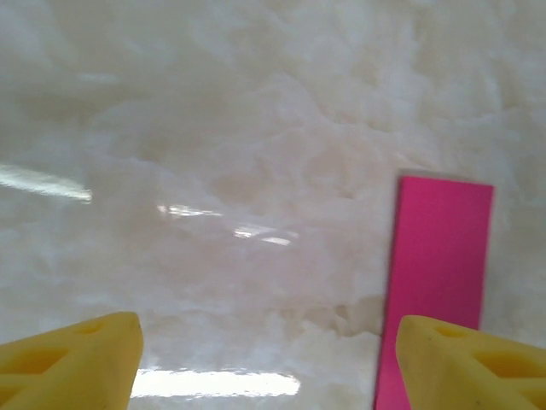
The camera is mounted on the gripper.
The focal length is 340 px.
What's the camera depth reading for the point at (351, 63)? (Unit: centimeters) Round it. About 19 cm from the camera.
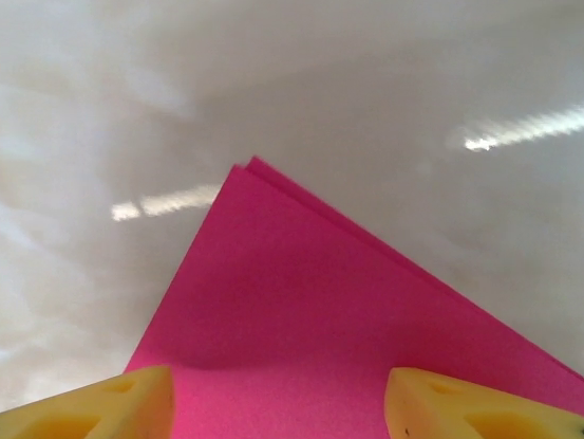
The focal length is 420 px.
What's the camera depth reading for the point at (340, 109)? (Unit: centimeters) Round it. About 8 cm from the camera.
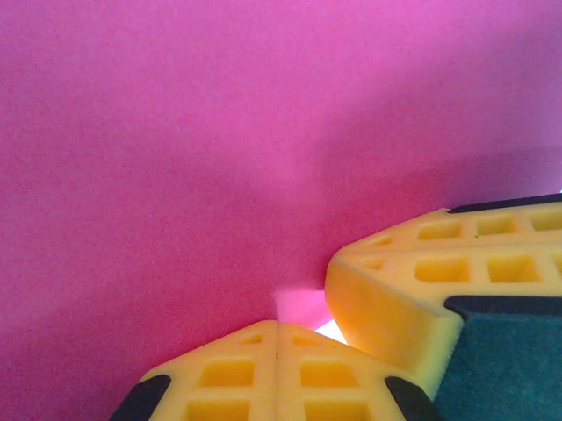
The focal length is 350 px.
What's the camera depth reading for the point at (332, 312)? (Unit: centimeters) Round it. About 9 cm from the camera.
